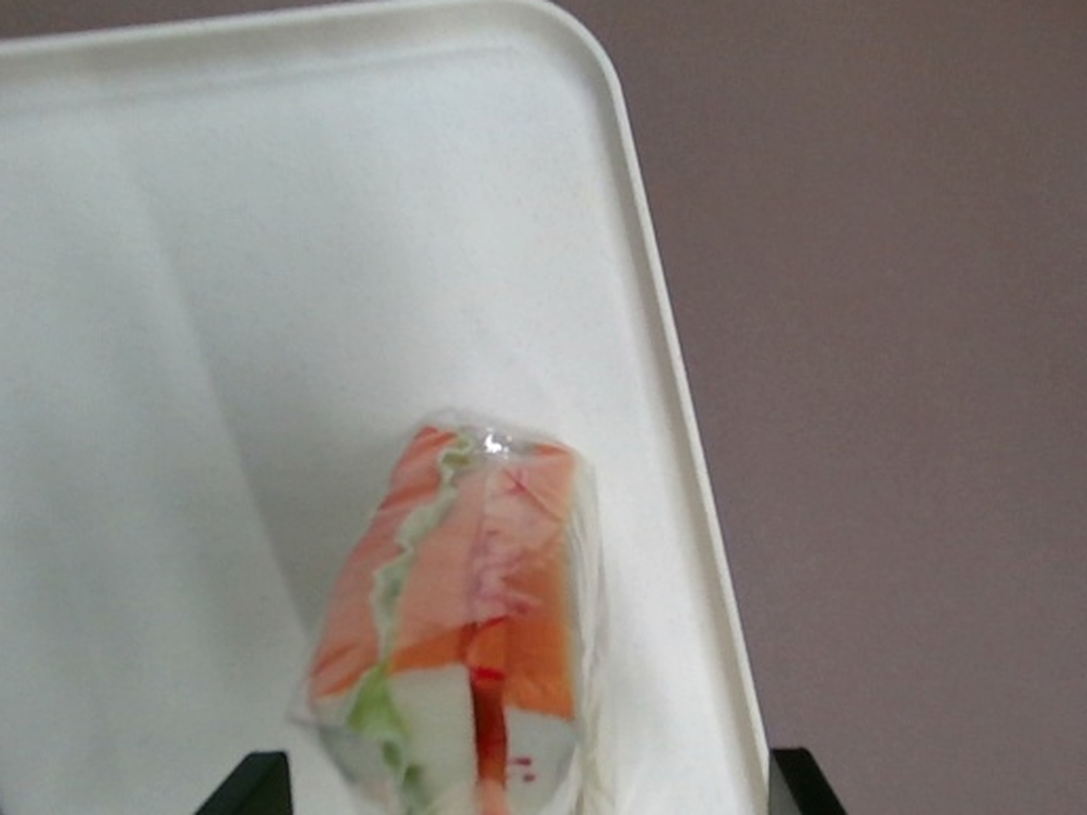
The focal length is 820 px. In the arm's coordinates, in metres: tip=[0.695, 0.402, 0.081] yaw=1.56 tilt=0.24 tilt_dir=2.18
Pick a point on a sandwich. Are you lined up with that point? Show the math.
Sandwich: at (464, 700)
Spot straight below the gripper: (537, 757)
Gap right in the picture: about -0.014 m
Gap up in the picture: about 0.019 m
Picture right, in the arm's axes = (cos(yaw), sin(yaw)) = (cos(1.56), sin(1.56)) = (0.011, 1.000)
Picture up, in the arm's axes = (-sin(yaw), cos(yaw)) = (-1.000, 0.011)
Move = gap right * picture right + gap up * picture up = -0.014 * (0.011, 1.000) + 0.019 * (-1.000, 0.011) = (-0.019, -0.014) m
New position = tip + move = (0.695, 0.402) + (-0.019, -0.014) = (0.676, 0.388) m
Distance to move = sqrt((-0.019)^2 + (-0.014)^2) = 0.024 m
Lined up (within 0.02 m)? 0.024 >= 0.02, so no
